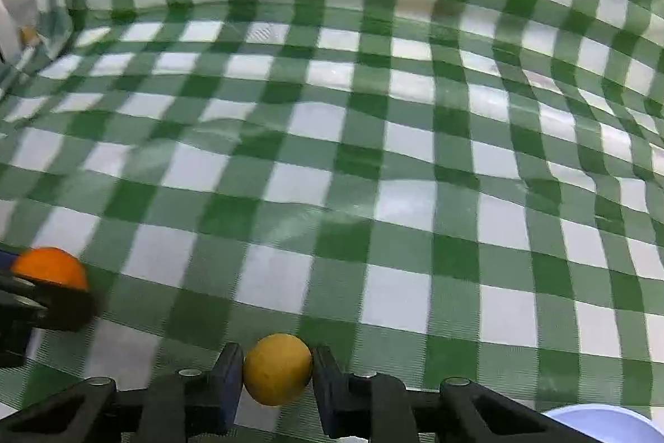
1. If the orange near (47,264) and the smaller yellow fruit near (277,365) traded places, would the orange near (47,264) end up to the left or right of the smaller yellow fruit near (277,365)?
right
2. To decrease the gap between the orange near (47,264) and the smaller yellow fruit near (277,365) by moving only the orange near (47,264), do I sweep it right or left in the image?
right
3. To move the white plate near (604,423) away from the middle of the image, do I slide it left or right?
right
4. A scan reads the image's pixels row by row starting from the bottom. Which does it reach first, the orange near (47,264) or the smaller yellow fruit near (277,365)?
the smaller yellow fruit
